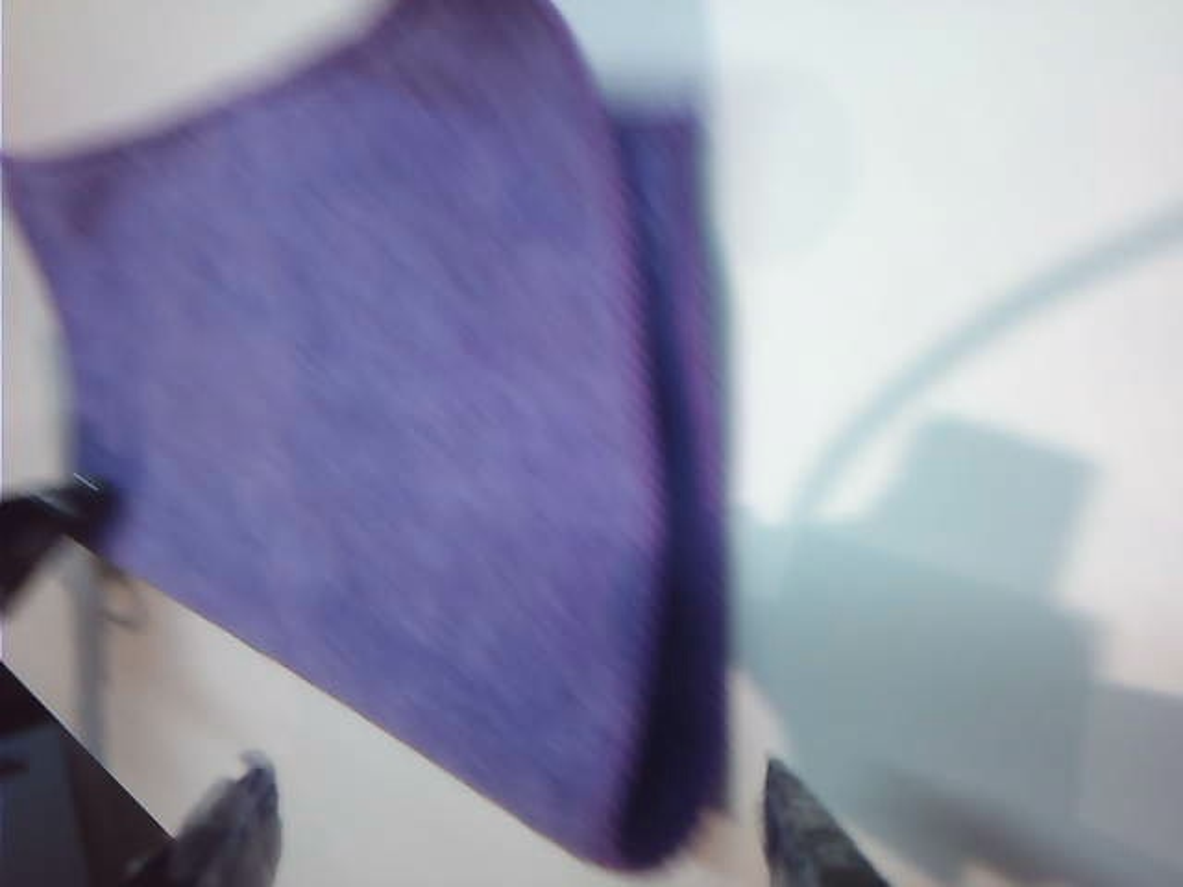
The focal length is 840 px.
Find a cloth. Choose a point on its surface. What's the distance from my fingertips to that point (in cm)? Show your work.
Where the fingertips would meet: at (523, 768), depth ≈ 9.6 cm
Cloth: at (383, 305), depth ≈ 19.5 cm
Ahead = object depth - fingertip depth = 19.5 - 9.6 = 9.9 cm
Right of the fingertips ≈ -4.2 cm
Down from the fingertips ≈ -6.9 cm
Distance = √(ahead² + right² + down²) = √(9.9² + (-4.2)² + (-6.9)²) = 12.8 cm
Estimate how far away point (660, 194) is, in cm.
13.9
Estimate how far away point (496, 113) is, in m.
0.16
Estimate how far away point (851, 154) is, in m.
0.12
